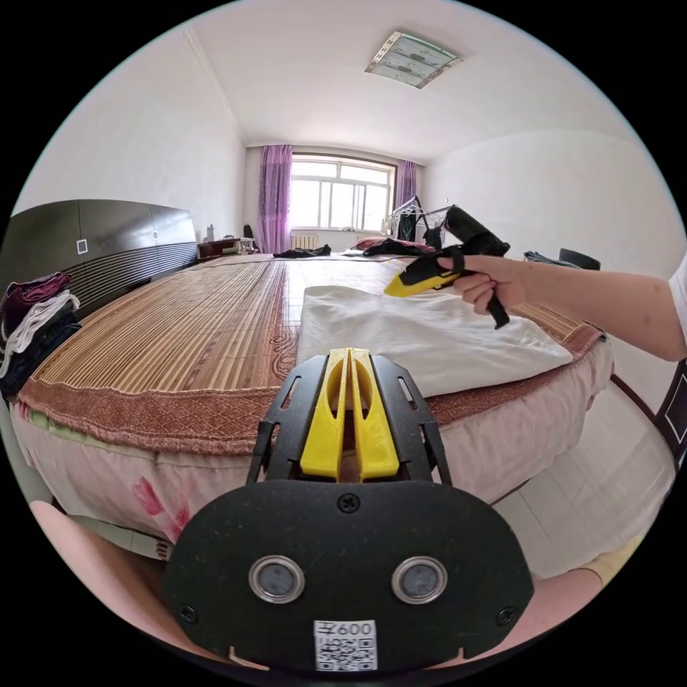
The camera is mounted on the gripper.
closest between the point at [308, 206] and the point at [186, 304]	point at [186, 304]
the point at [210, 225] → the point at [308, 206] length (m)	3.173
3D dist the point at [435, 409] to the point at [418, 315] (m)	0.260
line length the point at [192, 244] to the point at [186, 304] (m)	2.703
